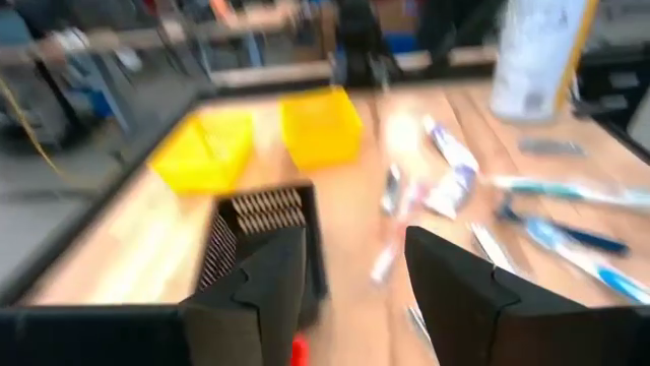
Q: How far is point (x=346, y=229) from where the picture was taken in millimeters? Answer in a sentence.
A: It's roughly 380 mm from the lens.
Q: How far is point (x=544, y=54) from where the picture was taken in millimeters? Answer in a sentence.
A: It's roughly 452 mm from the lens.
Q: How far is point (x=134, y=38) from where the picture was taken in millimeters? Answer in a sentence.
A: It's roughly 1911 mm from the lens.
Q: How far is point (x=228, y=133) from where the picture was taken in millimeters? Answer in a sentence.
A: It's roughly 547 mm from the lens.
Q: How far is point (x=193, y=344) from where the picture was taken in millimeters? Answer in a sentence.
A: It's roughly 37 mm from the lens.
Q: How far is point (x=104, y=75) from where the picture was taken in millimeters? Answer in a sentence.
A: It's roughly 2486 mm from the lens.
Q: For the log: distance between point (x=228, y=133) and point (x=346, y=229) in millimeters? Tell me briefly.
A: Roughly 287 mm in a straight line.
